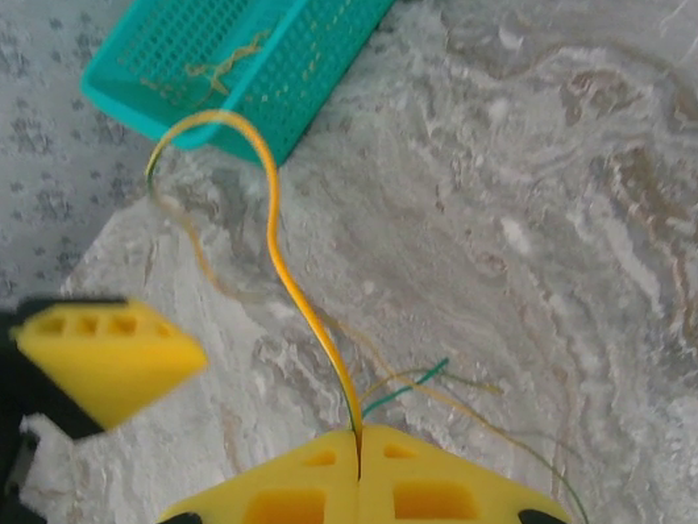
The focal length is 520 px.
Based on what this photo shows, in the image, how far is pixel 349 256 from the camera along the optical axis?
1.356ft

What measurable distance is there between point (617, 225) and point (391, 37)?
0.285 m

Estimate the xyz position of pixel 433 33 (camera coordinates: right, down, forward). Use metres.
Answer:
(0.077, -0.208, 0.464)

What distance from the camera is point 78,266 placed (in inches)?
23.47

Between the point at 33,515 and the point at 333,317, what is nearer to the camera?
the point at 33,515

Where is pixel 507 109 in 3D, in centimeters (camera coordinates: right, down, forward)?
(12.2, -11.7, 39.4)

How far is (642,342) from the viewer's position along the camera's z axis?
290 mm

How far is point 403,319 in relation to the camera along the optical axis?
1.210 feet

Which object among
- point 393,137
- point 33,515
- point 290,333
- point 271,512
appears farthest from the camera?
point 393,137

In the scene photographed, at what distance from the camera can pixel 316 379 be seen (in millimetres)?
385

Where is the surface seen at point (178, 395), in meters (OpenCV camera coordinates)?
(-0.148, 0.116, 0.445)

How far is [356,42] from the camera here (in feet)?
1.585

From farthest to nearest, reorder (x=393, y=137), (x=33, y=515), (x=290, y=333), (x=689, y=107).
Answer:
(x=393, y=137) > (x=290, y=333) > (x=689, y=107) > (x=33, y=515)

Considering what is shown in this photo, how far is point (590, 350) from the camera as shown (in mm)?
301

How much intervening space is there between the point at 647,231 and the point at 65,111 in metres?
0.596

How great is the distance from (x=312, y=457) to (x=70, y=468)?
1.626 ft

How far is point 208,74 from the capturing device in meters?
0.595

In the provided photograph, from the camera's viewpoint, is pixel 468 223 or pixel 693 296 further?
pixel 468 223

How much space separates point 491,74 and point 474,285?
0.182m

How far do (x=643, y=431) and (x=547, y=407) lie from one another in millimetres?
50

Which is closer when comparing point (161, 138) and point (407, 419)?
point (407, 419)

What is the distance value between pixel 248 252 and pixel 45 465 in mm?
288

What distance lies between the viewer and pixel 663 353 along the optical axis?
0.928 feet
